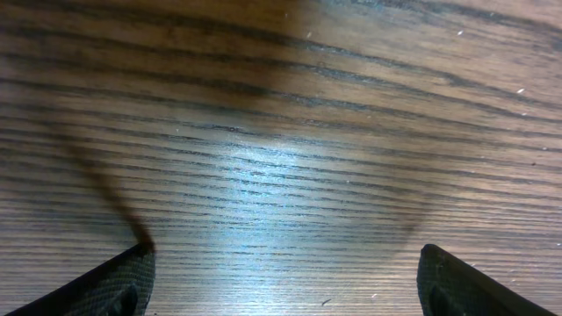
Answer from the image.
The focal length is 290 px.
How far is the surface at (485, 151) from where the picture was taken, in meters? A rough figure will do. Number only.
0.08
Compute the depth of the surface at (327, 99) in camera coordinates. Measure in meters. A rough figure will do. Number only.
0.07
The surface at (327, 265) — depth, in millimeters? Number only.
111
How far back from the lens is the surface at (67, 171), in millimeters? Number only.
75
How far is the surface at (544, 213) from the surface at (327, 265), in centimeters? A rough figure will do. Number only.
8
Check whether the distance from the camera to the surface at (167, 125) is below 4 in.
Yes.
